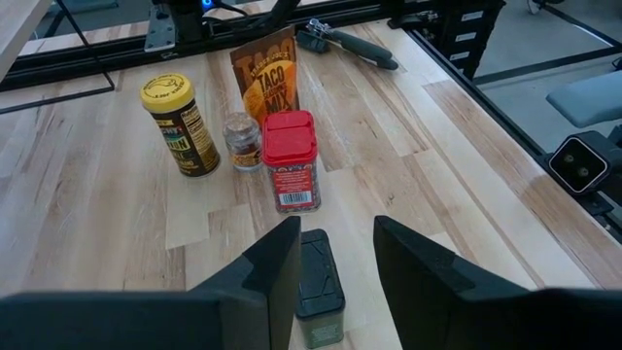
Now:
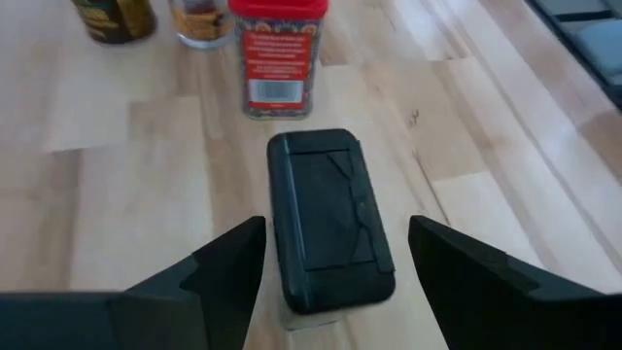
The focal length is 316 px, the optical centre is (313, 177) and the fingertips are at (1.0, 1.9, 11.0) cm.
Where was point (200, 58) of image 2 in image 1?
[248, 178]
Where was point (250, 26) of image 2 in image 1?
[275, 170]
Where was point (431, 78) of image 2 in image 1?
[403, 168]
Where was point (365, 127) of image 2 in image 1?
[356, 210]
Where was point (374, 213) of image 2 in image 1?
[334, 270]
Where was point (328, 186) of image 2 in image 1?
[313, 258]
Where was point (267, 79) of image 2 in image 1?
[289, 192]
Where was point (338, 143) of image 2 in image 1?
[317, 236]
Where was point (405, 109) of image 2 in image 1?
[384, 194]
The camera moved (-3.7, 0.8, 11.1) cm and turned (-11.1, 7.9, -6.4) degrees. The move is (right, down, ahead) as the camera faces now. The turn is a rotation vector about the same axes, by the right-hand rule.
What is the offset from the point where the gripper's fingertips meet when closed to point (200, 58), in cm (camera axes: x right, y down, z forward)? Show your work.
Match in image 1: (248, 178)
Lens distortion: small
With the camera's turn undone = (248, 178) rotated by (11.1, -7.9, 6.4) degrees = (203, 105)
Disparity in y = 105 - 58 = 47 px
Pixels from centre = 105 - 177 = -72 px
Depth = (focal length * move down - pixels from centre * move ahead) / disparity = (316 * 0.8 - (-72) * 11.1) / 47 = (252.8 - (-799.2)) / 47 = 1052 / 47 = 22.4 cm
Right of the camera = (x - centre x) * depth / focal length = (200 - 313) * 22.4 / 316 = -8.0 cm
Down from the camera = (y - centre y) * depth / focal length = (58 - 177) * 22.4 / 316 = -8.4 cm
Offset = (right, down, depth) - fingertips = (-8.0, -8.4, 22.4) - (1.0, 1.9, 11.0) = (-9.0, -10.3, 11.4) cm
Between the fingers? no
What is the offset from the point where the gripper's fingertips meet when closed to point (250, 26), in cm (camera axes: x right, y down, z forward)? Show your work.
Match in image 1: (275, 170)
Lens distortion: small
With the camera's turn undone = (275, 170) rotated by (11.1, -7.9, 6.4) degrees = (233, 100)
Disparity in y = 100 - 26 = 74 px
Pixels from centre = 100 - 177 = -77 px
Depth = (focal length * move down - pixels from centre * move ahead) / disparity = (316 * 0.8 - (-77) * 11.1) / 74 = (252.8 - (-854.7)) / 74 = 1107.5 / 74 = 15.0 cm
Right of the camera = (x - centre x) * depth / focal length = (250 - 313) * 15.0 / 316 = -3.0 cm
Down from the camera = (y - centre y) * depth / focal length = (26 - 177) * 15.0 / 316 = -7.2 cm
Offset = (right, down, depth) - fingertips = (-3.0, -7.2, 15.0) - (1.0, 1.9, 11.0) = (-4.0, -9.1, 4.0) cm
Between the fingers? no
